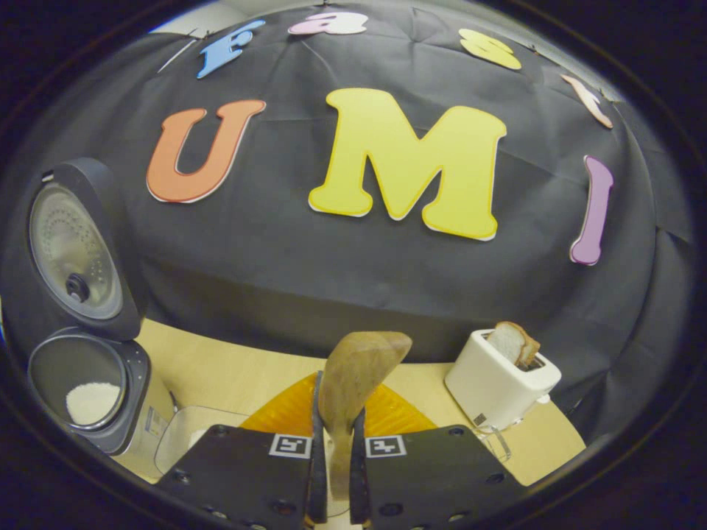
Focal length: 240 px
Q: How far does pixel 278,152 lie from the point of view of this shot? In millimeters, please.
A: About 428 mm.
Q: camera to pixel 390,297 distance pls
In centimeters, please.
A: Roughly 45.1 cm from the viewpoint.
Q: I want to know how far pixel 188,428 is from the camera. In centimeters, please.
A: 19.6 cm or so.
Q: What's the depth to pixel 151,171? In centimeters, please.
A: Roughly 42.8 cm from the viewpoint.
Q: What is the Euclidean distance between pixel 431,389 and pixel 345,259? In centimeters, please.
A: ~36.5 cm
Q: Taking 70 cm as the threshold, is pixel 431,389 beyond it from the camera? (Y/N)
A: N.
